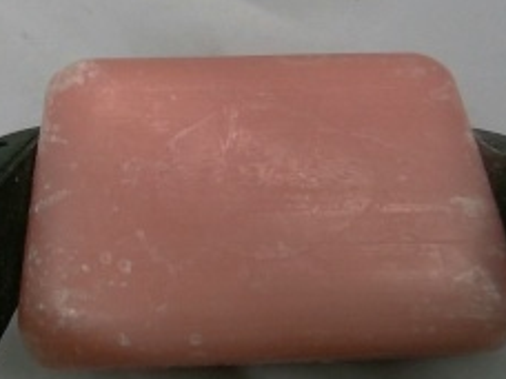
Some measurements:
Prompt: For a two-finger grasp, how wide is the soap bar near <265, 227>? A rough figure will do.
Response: ~48mm.

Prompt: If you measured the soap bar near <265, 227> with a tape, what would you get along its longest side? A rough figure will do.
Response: ~70mm.

